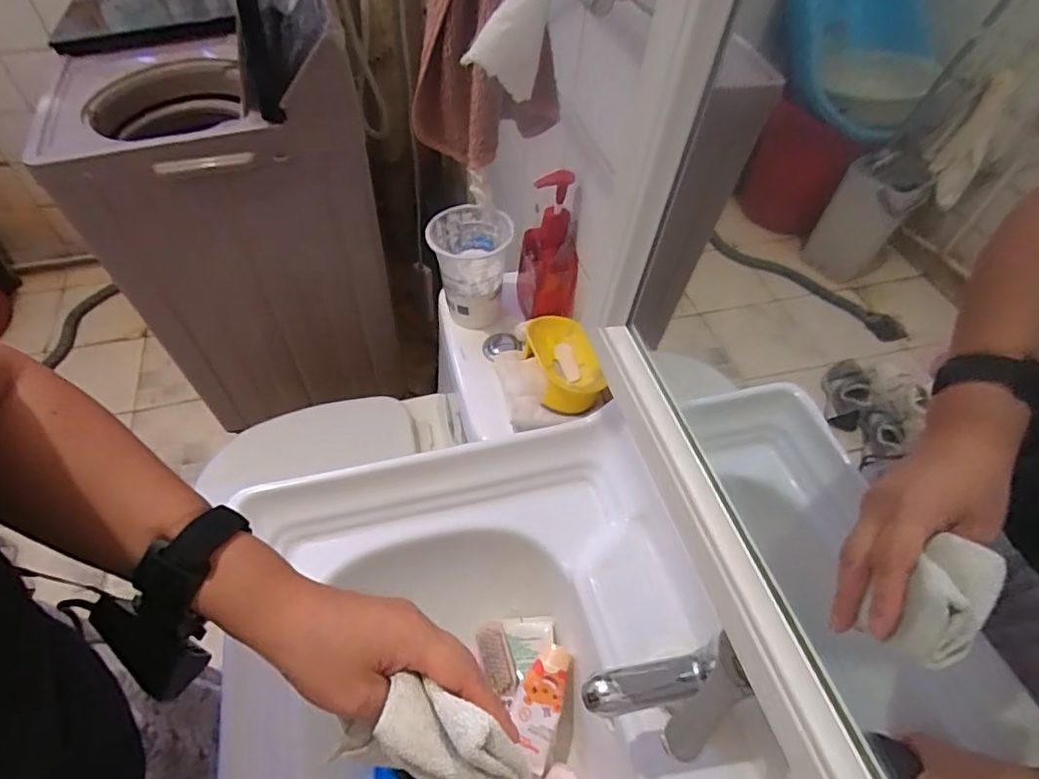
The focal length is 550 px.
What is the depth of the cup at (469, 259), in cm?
80.1
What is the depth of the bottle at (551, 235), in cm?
75.9
